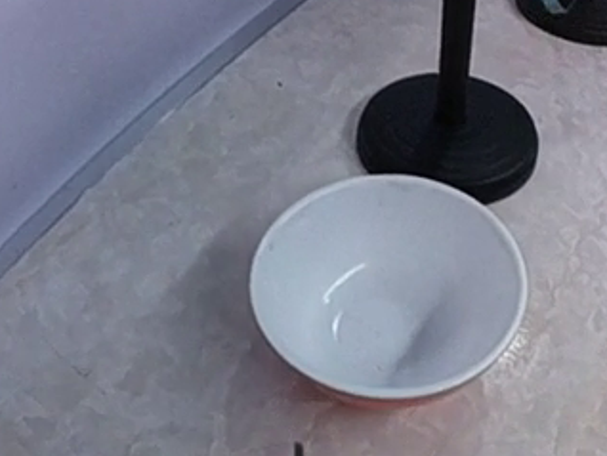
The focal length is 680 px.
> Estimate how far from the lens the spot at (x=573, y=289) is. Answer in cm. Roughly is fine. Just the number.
34
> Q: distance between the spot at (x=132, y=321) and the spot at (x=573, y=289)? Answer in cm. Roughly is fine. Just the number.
23
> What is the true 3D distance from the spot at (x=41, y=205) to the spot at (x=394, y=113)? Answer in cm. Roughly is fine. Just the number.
23
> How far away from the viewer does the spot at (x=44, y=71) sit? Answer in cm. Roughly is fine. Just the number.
39
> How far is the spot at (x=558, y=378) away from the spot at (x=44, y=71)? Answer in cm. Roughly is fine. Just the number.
34
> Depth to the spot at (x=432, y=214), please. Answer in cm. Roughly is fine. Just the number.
31
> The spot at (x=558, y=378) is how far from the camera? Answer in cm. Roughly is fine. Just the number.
30
